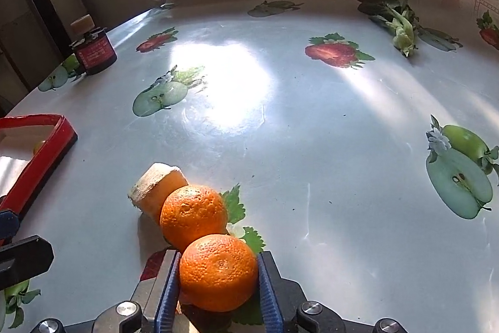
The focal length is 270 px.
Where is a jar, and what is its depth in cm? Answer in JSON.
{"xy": [95, 53], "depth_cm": 33.0}
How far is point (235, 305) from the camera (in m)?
0.108
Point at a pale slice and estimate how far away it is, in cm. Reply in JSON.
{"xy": [162, 179], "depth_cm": 14.3}
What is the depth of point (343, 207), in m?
0.136
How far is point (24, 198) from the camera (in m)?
0.191
